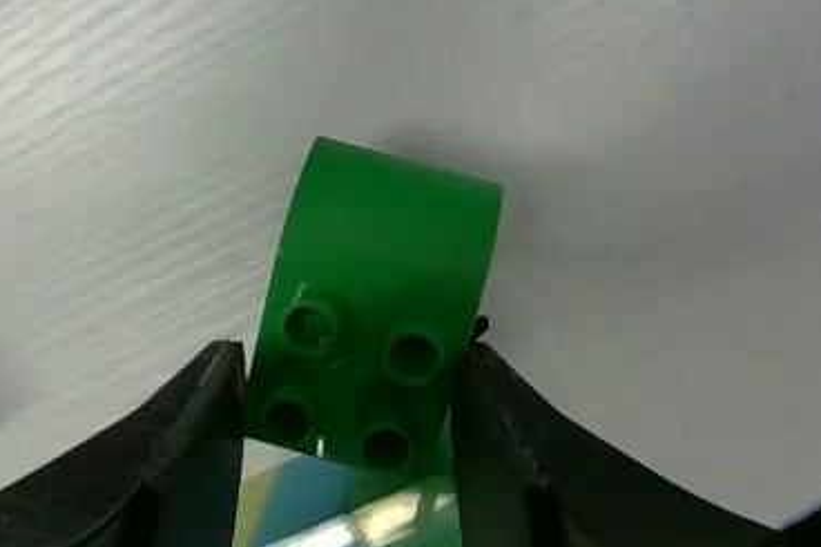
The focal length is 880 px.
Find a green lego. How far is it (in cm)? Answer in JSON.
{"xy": [387, 242], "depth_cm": 13.2}
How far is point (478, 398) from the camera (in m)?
0.115
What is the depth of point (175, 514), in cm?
8.9
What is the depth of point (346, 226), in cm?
13.3
